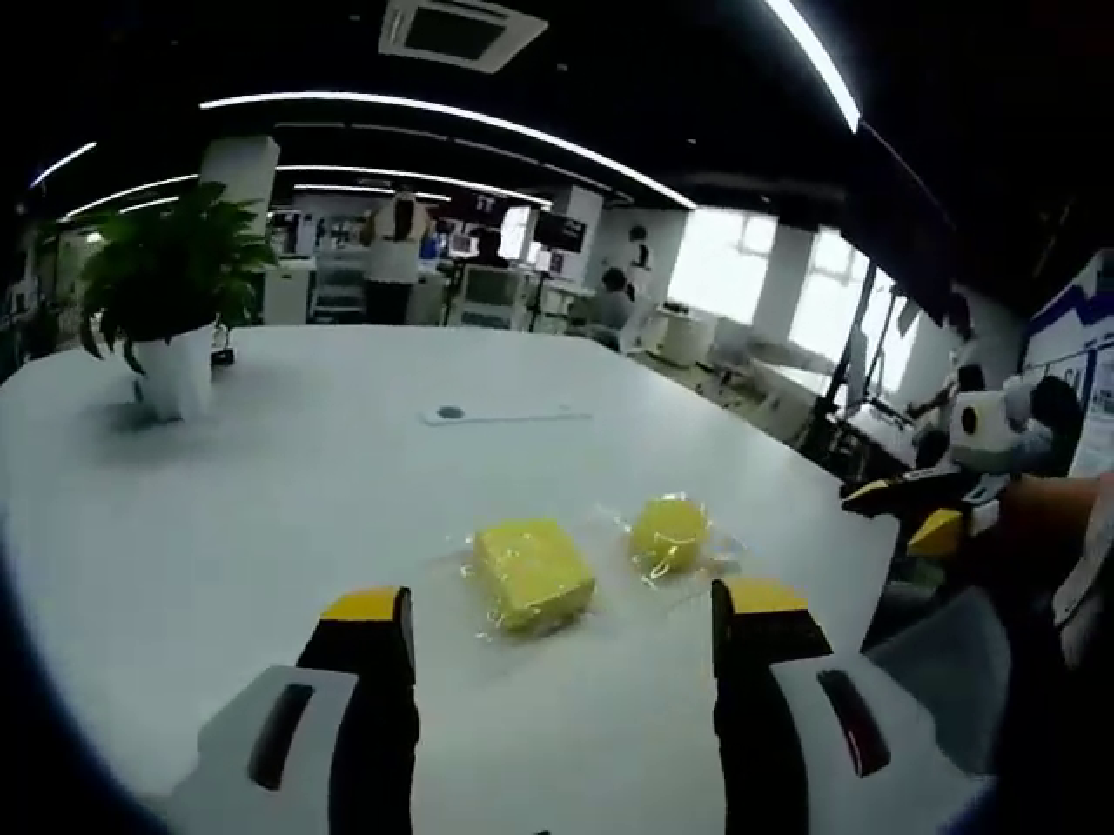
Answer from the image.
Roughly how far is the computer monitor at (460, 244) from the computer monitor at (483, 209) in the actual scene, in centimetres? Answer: about 41.1 centimeters
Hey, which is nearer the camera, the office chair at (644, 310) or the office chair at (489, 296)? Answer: the office chair at (489, 296)
